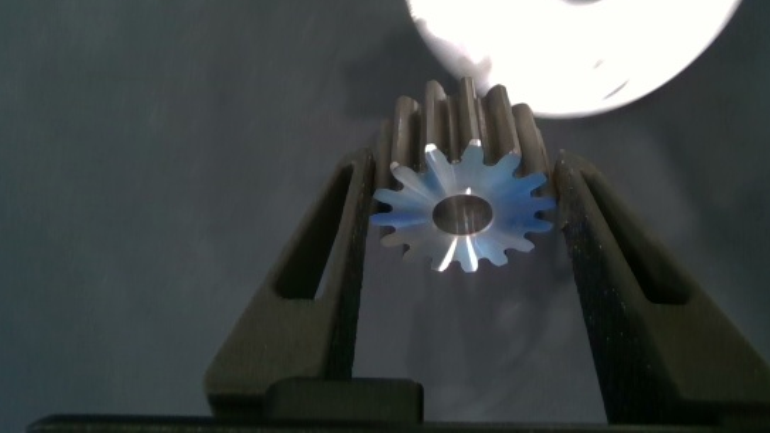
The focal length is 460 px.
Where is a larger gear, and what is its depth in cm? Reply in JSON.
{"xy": [465, 212], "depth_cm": 11.5}
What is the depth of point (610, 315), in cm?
8.4
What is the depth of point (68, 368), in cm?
21.8
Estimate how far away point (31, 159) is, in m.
0.19
